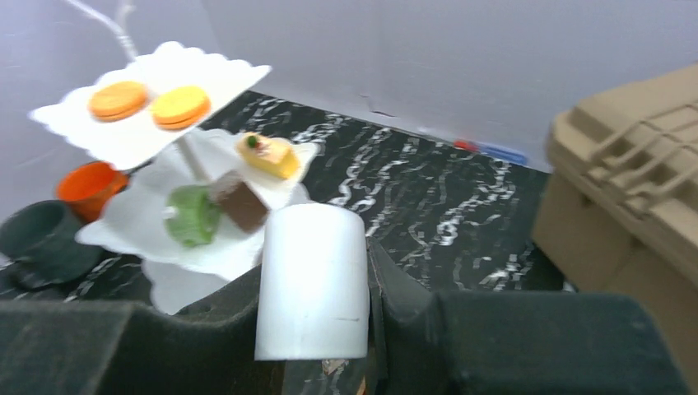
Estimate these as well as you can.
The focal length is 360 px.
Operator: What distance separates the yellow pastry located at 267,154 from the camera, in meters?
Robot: 0.393 m
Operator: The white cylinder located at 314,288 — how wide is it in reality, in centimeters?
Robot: 2.8 cm
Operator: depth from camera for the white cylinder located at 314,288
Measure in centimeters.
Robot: 8.7 cm
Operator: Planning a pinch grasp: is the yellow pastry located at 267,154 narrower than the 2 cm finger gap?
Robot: No
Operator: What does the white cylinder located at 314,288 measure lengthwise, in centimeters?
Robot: 4.0 cm
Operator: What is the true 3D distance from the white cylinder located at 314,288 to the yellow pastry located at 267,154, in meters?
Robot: 0.324 m
